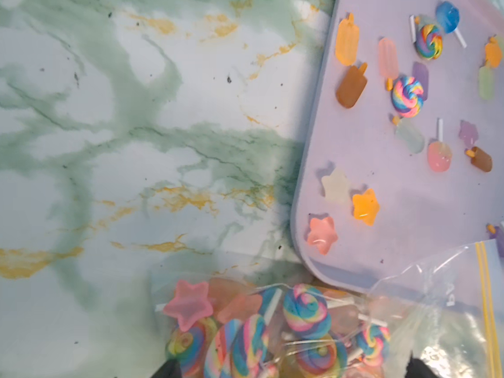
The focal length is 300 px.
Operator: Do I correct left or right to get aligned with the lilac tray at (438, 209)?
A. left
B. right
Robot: B
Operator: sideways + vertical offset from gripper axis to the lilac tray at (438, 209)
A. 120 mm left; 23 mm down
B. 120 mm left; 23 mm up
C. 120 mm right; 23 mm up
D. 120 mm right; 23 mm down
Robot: D
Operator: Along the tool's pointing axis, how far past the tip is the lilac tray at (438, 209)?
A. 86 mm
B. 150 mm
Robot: B
